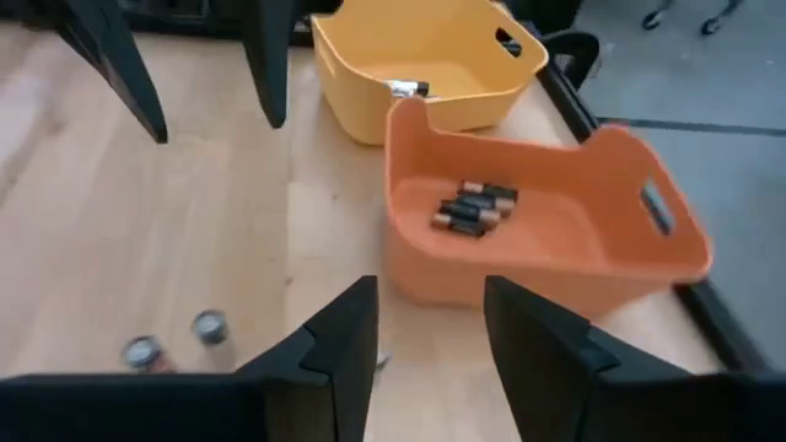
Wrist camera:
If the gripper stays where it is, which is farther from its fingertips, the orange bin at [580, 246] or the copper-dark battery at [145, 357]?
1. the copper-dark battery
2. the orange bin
2
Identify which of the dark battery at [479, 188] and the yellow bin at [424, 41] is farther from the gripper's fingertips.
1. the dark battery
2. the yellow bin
2
